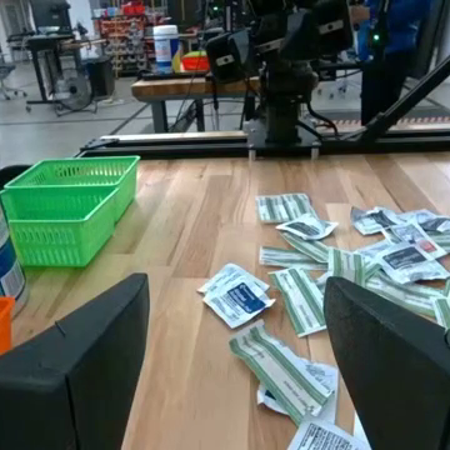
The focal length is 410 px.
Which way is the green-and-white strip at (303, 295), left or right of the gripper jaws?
To bring the tool in line with the green-and-white strip at (303, 295), nudge it right.

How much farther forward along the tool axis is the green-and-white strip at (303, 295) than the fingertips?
The forward distance from the fingertips along the gripper's pointing direction to the green-and-white strip at (303, 295) is 0.230 m.

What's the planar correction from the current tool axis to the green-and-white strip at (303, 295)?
The alignment correction needed for the green-and-white strip at (303, 295) in the gripper's frame is 0.076 m to the right and 0.128 m down.

